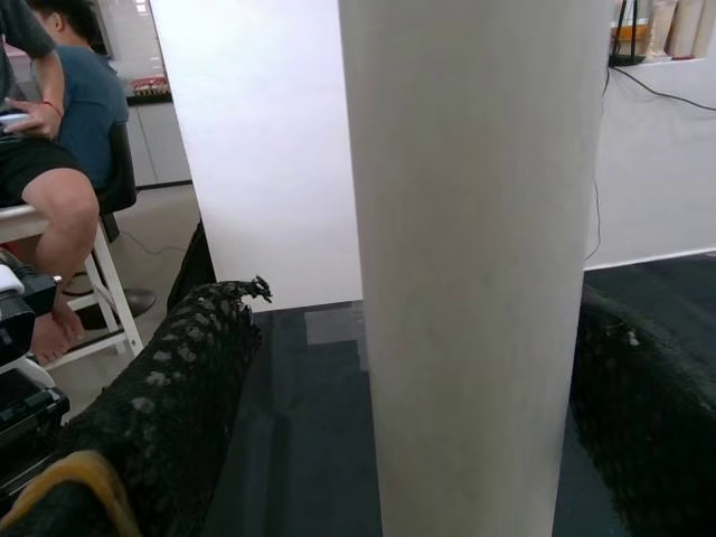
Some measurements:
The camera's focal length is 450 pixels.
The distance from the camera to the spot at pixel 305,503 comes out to 26.0 cm.
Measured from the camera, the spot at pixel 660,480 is 6.3 cm away.
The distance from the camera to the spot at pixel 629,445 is 6.8 cm.
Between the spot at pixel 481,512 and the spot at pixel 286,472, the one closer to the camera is the spot at pixel 481,512.
